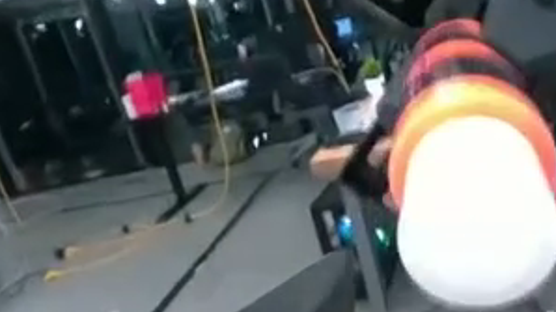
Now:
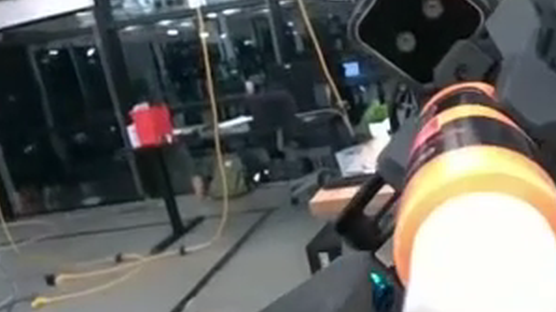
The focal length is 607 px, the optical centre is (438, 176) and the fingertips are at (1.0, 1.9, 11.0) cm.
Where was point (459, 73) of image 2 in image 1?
[449, 15]
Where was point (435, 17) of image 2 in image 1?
out of view
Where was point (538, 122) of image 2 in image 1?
[527, 57]
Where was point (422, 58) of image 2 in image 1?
[412, 4]
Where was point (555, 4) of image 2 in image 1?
out of view
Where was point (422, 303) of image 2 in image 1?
[416, 231]
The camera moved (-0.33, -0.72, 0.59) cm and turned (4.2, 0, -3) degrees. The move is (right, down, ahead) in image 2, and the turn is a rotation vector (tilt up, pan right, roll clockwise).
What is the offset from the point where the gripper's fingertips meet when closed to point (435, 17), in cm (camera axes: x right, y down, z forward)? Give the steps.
Same point in image 1: out of view, so can't triangulate
Depth: about 25.3 cm
Right of the camera = (x - centre x) * depth / focal length = (435 - 438) * 25.3 / 607 = -0.1 cm
Down from the camera = (y - centre y) * depth / focal length = (17 - 176) * 25.3 / 607 = -6.6 cm
Offset = (right, down, depth) - fingertips = (-0.1, -6.6, 25.3) - (1.0, 1.9, 11.0) = (-1.1, -8.5, 14.3) cm
Between the fingers? no
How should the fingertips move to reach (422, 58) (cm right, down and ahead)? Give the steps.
Same point in image 1: (412, 4)
Lens distortion: small
Without the rotation = (412, 4) rotated by (-4.2, 0, 3) degrees = (420, 50)
Disparity in y = 50 - 58 = -8 px, too small to triangulate
Depth: about 26.0 cm
Right of the camera = (x - centre x) * depth / focal length = (422 - 438) * 26.0 / 607 = -0.7 cm
Down from the camera = (y - centre y) * depth / focal length = (58 - 176) * 26.0 / 607 = -5.1 cm
Offset = (right, down, depth) - fingertips = (-0.7, -5.1, 26.0) - (1.0, 1.9, 11.0) = (-1.7, -7.0, 15.0) cm
Between the fingers? no
